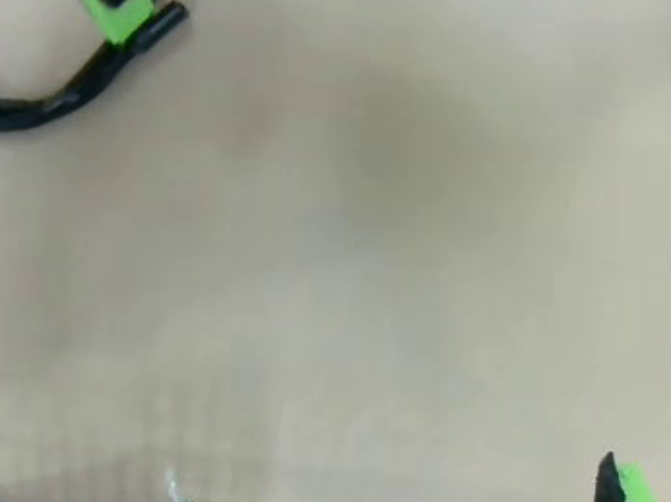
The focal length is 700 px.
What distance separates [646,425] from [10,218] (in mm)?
351

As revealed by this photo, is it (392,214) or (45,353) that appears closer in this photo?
(392,214)

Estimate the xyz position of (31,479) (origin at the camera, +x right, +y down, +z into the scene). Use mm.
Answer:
(-172, 127, 358)

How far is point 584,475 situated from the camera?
304 mm

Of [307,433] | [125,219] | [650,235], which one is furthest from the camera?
[125,219]

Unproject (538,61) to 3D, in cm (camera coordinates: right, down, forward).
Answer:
(9.7, -9.2, 32.2)

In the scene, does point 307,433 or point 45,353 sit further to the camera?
point 45,353

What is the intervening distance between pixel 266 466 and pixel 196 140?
0.167m

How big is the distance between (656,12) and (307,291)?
22.3 cm

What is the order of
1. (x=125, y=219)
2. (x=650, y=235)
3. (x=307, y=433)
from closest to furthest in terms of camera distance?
1. (x=650, y=235)
2. (x=307, y=433)
3. (x=125, y=219)

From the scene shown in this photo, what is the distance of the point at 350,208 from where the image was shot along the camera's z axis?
334 mm

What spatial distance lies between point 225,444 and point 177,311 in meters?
0.072

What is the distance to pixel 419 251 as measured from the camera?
1.070ft

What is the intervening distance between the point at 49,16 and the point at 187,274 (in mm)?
179

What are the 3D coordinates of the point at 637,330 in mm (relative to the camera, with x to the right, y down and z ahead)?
(140, 34, 305)

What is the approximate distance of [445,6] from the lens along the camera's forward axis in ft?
1.087

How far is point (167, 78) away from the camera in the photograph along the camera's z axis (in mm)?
356

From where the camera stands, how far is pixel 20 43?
0.377 meters

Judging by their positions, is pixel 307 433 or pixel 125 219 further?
pixel 125 219

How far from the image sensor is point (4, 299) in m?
0.368

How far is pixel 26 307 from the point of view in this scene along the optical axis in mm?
365

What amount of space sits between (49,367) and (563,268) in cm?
27.1

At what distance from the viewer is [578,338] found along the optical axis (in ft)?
1.016
